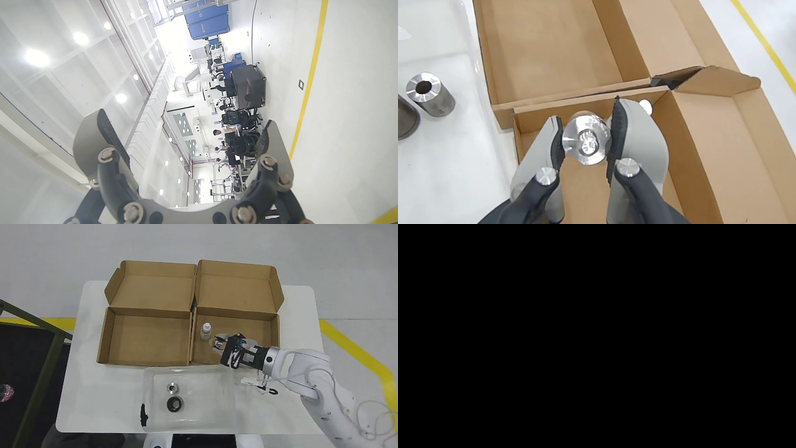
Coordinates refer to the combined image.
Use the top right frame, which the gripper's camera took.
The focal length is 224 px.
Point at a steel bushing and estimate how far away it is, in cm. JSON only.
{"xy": [431, 94], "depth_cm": 25.9}
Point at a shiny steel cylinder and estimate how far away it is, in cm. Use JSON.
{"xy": [583, 148], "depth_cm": 11.5}
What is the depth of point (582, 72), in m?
0.371
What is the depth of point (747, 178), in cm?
34.0
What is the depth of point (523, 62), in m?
0.354
